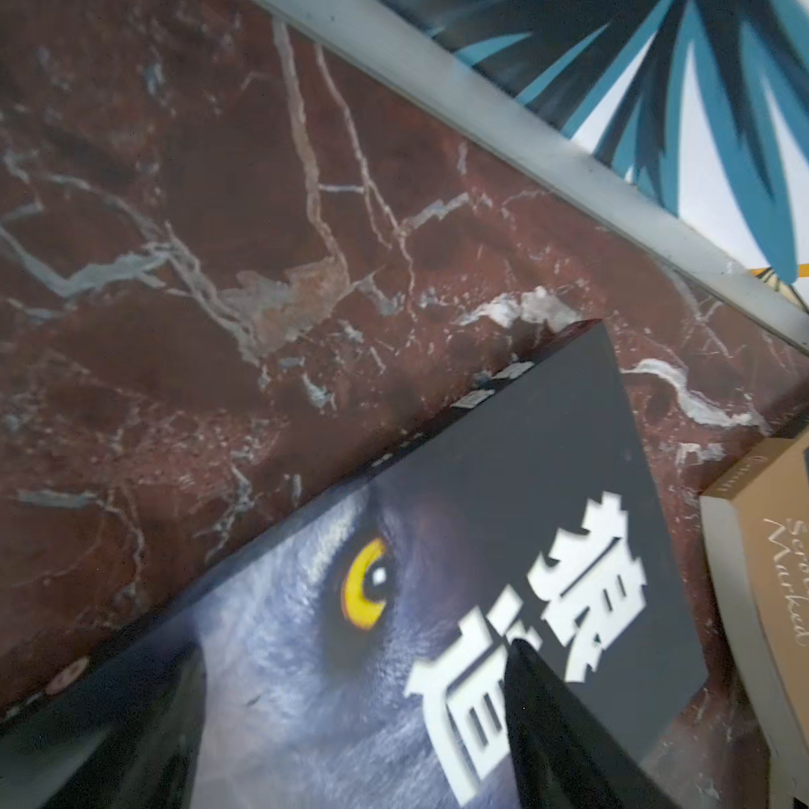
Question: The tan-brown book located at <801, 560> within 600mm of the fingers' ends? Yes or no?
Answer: yes

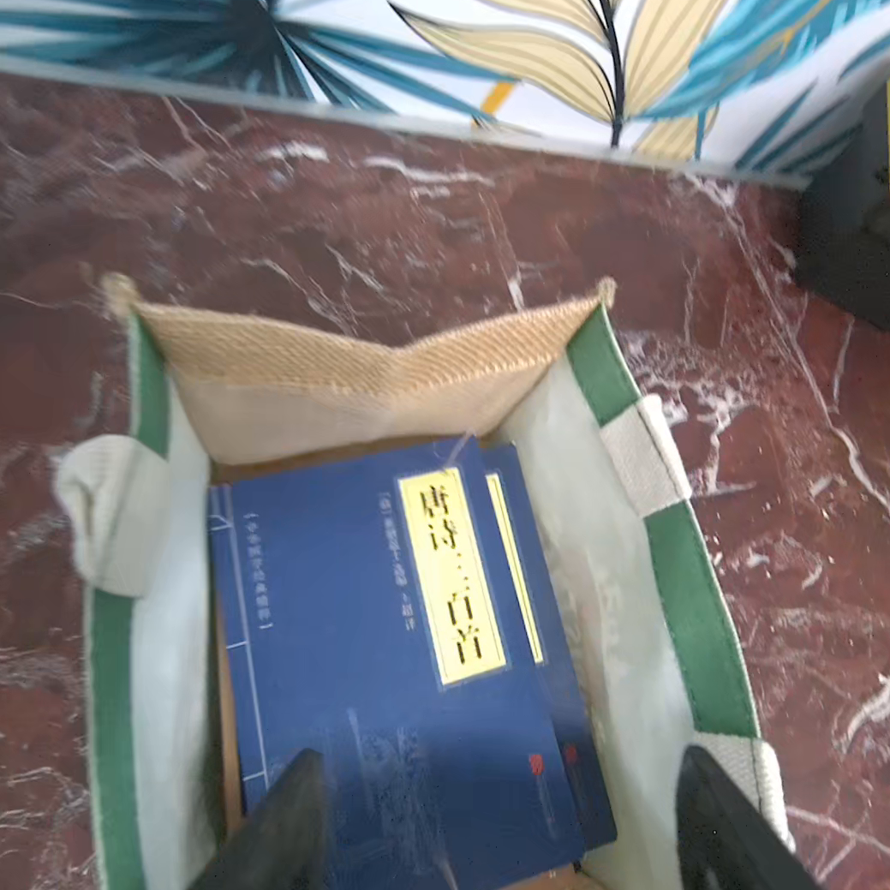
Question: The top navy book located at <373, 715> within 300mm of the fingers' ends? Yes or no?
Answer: yes

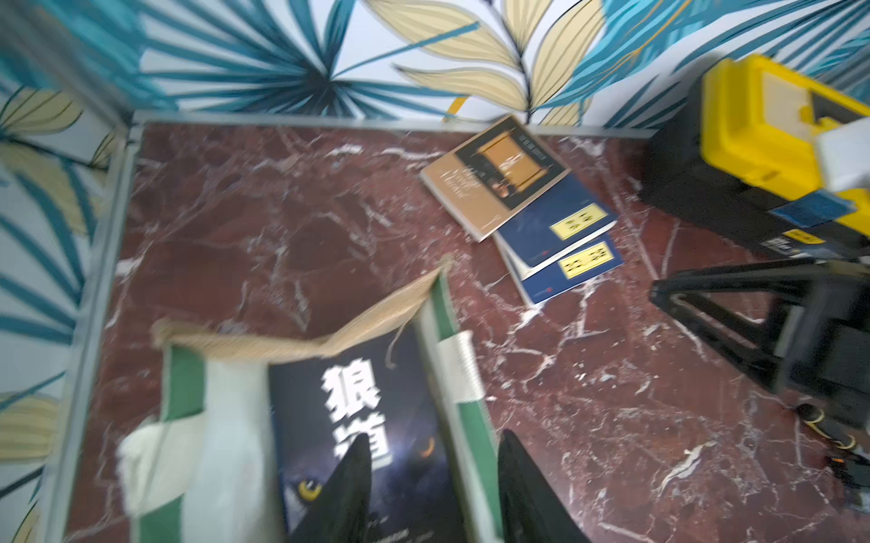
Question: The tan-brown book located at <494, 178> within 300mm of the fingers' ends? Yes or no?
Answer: no

